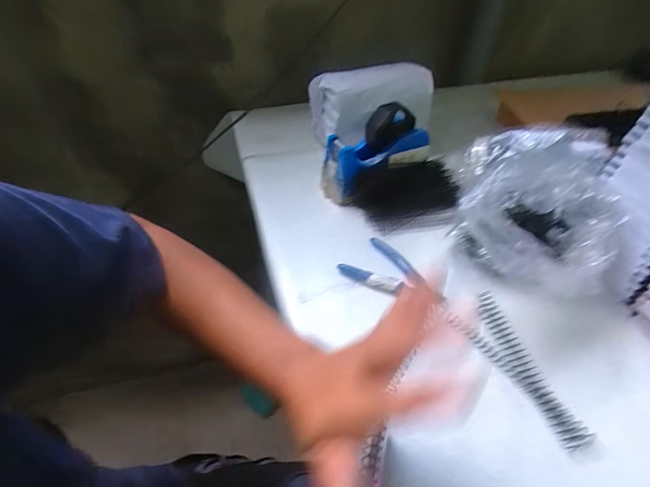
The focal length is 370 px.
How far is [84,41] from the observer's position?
0.692 m

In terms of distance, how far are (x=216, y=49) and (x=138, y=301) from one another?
60.7cm

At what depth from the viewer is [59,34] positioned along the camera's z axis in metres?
0.684

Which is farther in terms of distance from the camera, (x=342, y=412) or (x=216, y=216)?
(x=216, y=216)

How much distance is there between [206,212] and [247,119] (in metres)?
0.416

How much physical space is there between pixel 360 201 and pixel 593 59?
0.946 meters

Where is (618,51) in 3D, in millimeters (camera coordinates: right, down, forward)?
(790, -517, 990)

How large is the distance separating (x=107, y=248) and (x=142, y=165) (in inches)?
30.13

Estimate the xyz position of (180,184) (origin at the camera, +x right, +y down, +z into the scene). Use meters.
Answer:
(-0.377, -0.154, 0.974)

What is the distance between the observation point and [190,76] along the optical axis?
2.484ft

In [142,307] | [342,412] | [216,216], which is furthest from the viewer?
[216,216]

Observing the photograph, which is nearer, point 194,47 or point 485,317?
point 485,317

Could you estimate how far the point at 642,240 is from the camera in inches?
14.59

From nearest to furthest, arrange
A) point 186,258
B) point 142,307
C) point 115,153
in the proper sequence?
point 142,307 < point 186,258 < point 115,153

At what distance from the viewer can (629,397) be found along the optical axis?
34.8cm

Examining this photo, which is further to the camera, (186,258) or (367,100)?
(367,100)

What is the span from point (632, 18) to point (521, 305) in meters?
0.997

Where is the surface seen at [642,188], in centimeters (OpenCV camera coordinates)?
(31.2, -5.4, 36.1)

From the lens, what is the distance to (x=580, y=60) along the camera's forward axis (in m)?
1.012

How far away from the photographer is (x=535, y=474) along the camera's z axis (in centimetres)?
30.3

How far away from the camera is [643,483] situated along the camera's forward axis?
297 mm

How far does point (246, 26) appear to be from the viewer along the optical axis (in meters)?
0.832

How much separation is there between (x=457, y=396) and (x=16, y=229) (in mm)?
354
